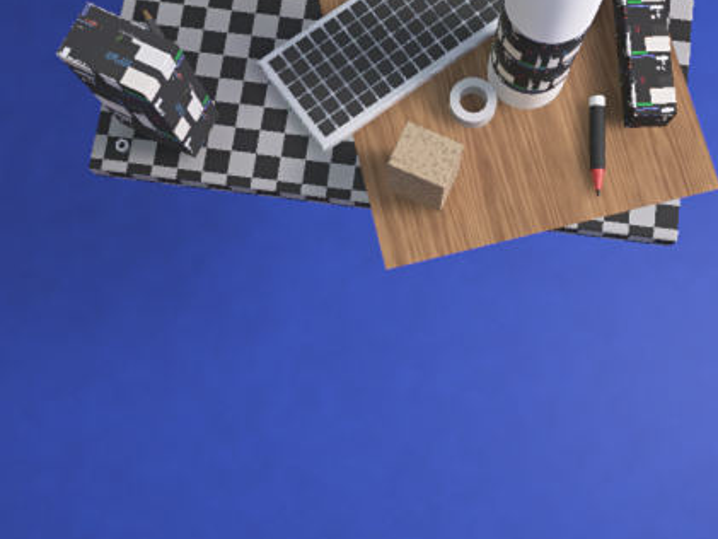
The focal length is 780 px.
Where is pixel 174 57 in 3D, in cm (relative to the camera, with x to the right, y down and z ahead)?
(-17.0, -19.8, 74.4)

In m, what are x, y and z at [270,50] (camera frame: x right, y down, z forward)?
(-0.100, -0.253, 0.913)

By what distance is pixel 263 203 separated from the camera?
170.2cm

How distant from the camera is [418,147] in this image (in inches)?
30.86

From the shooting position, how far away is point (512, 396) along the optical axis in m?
1.59

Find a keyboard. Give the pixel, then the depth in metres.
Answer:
[391, 36], 0.893 metres

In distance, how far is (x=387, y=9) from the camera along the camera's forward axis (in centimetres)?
89.6

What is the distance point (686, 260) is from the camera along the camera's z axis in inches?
63.88

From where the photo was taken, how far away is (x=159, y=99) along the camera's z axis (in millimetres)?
753

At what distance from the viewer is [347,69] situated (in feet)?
2.90

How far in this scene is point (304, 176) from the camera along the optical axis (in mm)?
881
